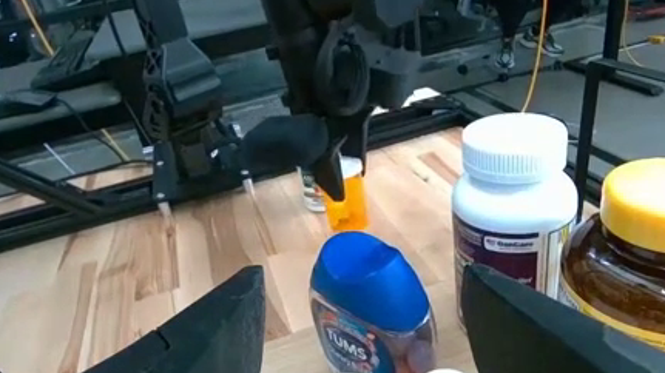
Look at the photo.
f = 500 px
- the spot at pixel column 375, row 3 camera distance: 12.7 in
- depth to the spot at pixel column 125, row 264: 20.2 in
- depth of the spot at pixel column 553, row 10: 104.2 in
